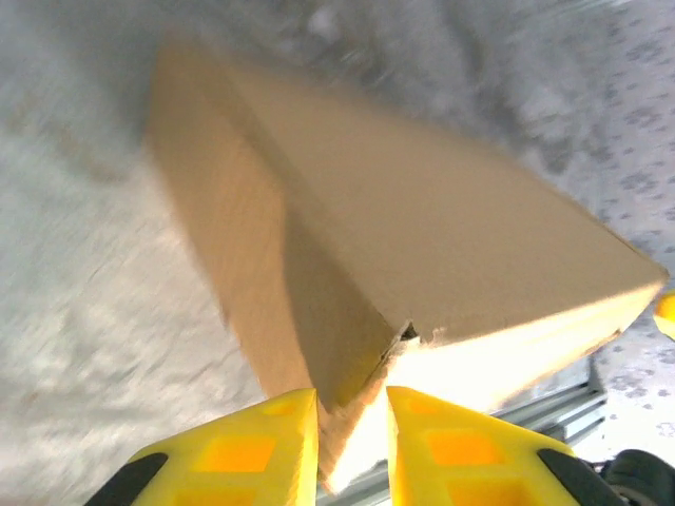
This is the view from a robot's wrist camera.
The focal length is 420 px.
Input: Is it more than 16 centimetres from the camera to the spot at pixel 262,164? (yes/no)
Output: no
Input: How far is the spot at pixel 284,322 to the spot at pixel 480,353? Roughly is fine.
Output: The real-world distance between the spot at pixel 284,322 and the spot at pixel 480,353 is approximately 6 centimetres.
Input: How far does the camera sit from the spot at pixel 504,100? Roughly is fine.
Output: Looking through the camera, the spot at pixel 504,100 is about 43 centimetres away.
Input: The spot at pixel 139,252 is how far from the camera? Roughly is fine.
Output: The camera is separated from the spot at pixel 139,252 by 19 centimetres.
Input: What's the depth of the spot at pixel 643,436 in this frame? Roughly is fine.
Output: The spot at pixel 643,436 sits 67 centimetres from the camera.
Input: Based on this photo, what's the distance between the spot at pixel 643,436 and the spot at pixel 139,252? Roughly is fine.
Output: The Euclidean distance from the spot at pixel 643,436 to the spot at pixel 139,252 measures 82 centimetres.
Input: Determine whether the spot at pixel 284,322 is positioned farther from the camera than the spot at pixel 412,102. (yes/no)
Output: no
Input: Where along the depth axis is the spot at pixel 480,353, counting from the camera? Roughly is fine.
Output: Seen from the camera, the spot at pixel 480,353 lies at a depth of 12 centimetres.
